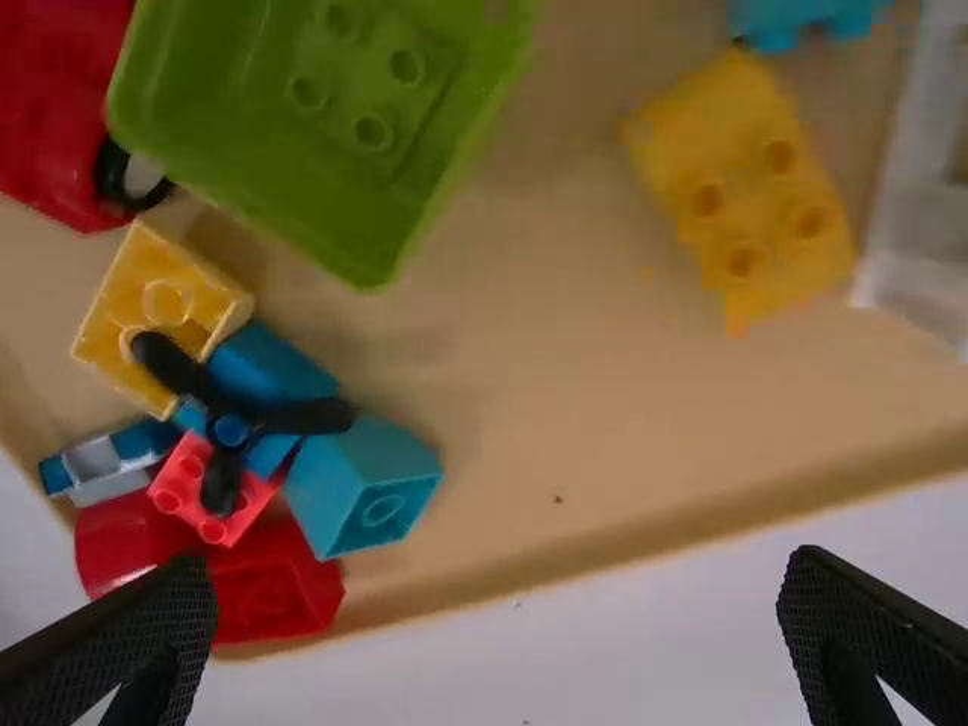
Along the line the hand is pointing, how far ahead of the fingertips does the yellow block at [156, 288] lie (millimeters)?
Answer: For the fingertips to be even with the yellow block at [156, 288], the arm must advance 83 millimetres.
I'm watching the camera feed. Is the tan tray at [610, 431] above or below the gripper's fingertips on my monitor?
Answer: The tan tray at [610, 431] appears above the gripper's fingertips in the image.
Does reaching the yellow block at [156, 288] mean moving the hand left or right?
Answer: The yellow block at [156, 288] lies to the gripper's left.
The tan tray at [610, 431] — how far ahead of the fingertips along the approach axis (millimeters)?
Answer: The along-axis distance from the fingertips to the tan tray at [610, 431] works out to 87 millimetres.
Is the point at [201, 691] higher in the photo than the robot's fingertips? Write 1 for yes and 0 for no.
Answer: 0.
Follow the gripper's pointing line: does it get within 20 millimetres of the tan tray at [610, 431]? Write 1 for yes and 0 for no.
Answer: 0
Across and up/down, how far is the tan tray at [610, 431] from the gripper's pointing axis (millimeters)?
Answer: In the gripper frame, pointing the fingers straight at the tan tray at [610, 431] calls for a shift of 35 millimetres to the right and 26 millimetres down.
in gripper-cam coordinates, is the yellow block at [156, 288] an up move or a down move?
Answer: To be aimed dead at the yellow block at [156, 288], I should move in my camera view up.
